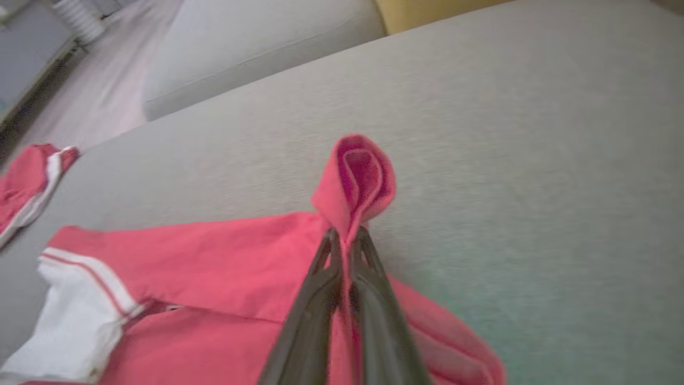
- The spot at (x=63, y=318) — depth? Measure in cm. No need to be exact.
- About 23 cm.
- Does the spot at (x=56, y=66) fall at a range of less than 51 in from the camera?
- nope
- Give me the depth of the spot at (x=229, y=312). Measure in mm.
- Estimated at 189 mm.
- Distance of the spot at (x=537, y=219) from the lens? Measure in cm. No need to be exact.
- Maybe 18 cm.
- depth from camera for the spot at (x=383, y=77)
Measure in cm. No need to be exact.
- Around 29 cm.
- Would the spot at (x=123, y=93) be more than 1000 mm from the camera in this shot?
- yep
